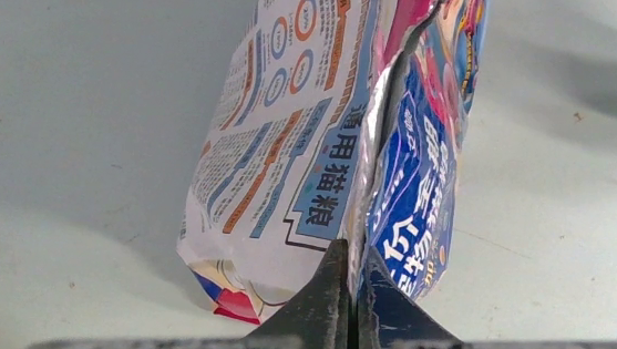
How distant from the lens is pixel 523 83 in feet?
1.471

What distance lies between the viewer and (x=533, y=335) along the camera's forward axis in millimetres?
379

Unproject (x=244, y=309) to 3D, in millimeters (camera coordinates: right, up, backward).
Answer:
(-51, -109, -386)

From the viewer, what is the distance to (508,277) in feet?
1.293

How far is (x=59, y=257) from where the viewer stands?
41.5 cm

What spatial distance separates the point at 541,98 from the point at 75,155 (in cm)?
43.2

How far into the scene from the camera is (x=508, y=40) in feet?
1.517

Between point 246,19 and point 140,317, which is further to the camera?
point 246,19

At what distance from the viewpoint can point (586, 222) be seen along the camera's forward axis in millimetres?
405

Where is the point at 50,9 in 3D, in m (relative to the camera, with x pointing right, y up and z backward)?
(-0.243, 0.156, -0.489)

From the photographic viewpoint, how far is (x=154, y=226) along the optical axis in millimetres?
420

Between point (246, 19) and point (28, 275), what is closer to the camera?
point (28, 275)

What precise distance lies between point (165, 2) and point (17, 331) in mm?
318

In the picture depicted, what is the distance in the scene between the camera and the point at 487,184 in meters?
0.420

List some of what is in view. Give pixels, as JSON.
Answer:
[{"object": "bag", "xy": [333, 129]}]

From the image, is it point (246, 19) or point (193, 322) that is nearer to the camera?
point (193, 322)

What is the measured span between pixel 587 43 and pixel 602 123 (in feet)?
0.288

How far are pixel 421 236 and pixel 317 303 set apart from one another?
108 mm
